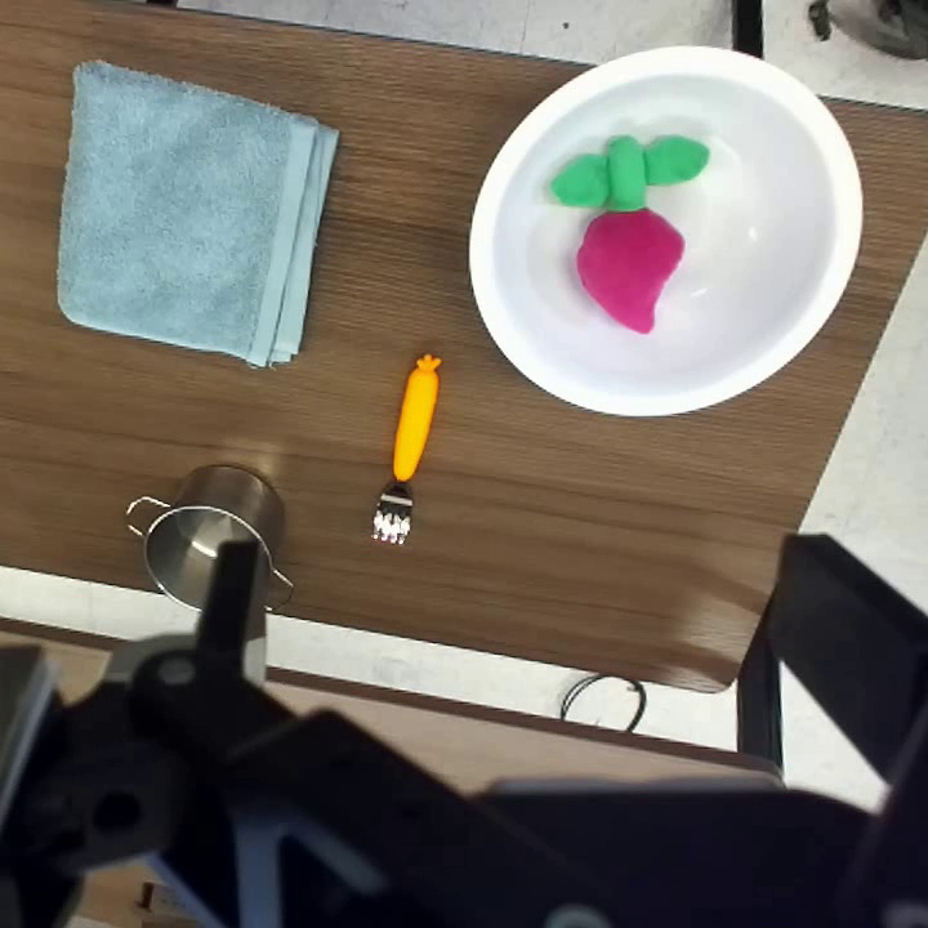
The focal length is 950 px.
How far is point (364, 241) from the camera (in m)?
0.615
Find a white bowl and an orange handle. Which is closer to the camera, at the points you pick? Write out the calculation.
White bowl: at (775, 298), depth ≈ 54.8 cm
Orange handle: at (416, 419), depth ≈ 65.7 cm
Compare the depths: 54.8 < 65.7
Answer: white bowl
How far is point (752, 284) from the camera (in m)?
0.561
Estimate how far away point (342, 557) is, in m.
0.745
